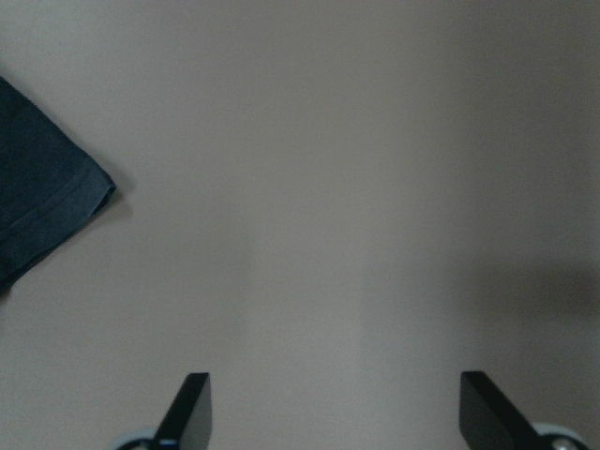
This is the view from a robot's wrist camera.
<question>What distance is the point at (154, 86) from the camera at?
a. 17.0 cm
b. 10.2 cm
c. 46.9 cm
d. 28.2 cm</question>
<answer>d</answer>
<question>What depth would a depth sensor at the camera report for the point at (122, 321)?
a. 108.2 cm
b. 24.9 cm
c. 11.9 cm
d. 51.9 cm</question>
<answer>b</answer>
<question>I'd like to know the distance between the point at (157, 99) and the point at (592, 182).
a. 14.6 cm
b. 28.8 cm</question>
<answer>b</answer>
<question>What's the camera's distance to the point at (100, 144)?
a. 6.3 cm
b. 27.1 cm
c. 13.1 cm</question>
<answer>b</answer>
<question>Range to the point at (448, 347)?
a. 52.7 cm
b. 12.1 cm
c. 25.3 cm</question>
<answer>c</answer>
